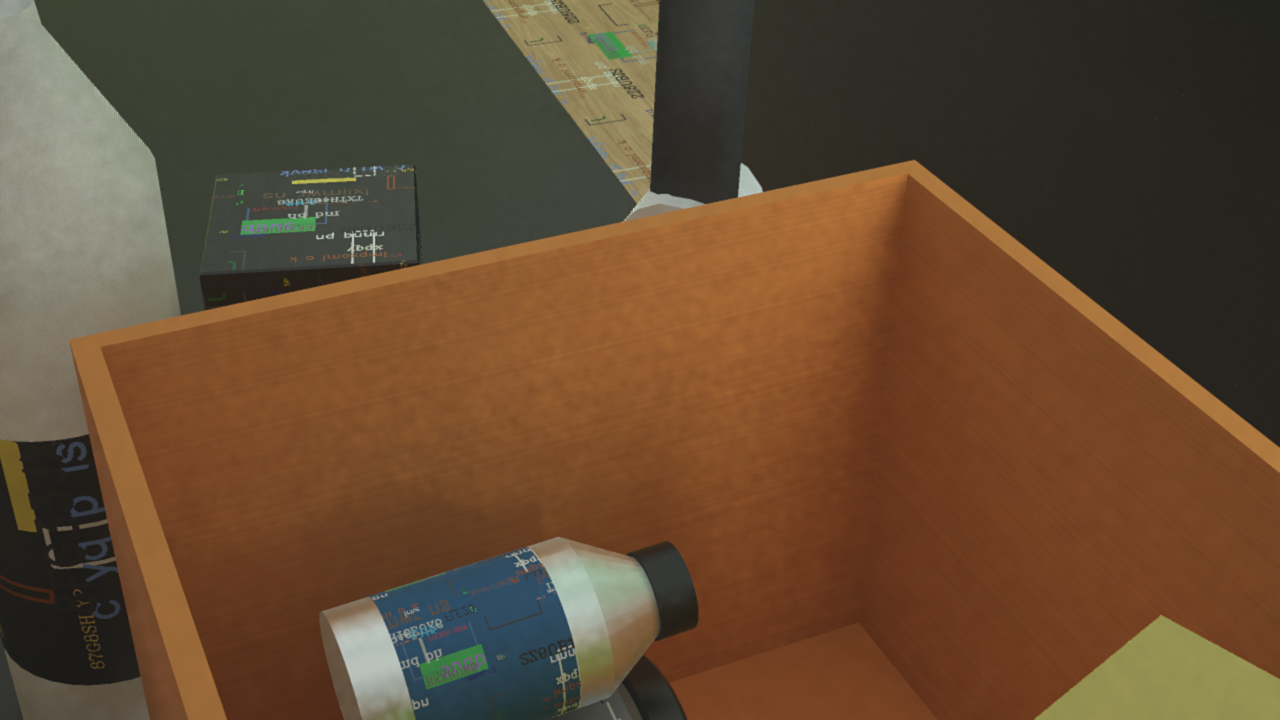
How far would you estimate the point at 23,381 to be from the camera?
56.4 centimetres

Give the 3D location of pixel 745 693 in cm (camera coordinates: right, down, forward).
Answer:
(4.3, 13.7, 69.3)

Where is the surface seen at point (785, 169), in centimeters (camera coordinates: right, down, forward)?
(14.3, -18.7, 166.0)

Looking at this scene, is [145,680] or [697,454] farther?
[697,454]

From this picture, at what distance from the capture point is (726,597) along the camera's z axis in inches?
26.99

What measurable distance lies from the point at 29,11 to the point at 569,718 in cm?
28.4

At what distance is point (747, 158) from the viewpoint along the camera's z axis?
1.749 meters

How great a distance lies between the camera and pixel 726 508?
659 millimetres

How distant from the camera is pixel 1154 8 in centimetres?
106.1

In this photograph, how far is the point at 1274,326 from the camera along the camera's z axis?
1009 millimetres

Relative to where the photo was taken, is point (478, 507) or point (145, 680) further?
point (478, 507)

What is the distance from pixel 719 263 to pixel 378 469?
0.138 metres

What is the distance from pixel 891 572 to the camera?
2.264 feet

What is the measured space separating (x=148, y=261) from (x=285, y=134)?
56.6cm

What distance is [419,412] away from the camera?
572 millimetres

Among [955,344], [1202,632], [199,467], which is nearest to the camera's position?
[1202,632]

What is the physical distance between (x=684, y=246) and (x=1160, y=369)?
166 millimetres

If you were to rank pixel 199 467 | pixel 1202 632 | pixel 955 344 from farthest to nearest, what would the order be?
pixel 955 344 → pixel 199 467 → pixel 1202 632

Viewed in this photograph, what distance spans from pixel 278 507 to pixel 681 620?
142 millimetres

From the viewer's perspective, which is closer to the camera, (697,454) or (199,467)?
(199,467)

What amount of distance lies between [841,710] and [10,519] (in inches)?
12.91

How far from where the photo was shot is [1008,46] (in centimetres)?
123.1

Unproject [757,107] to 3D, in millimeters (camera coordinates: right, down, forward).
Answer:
(118, -253, 1698)
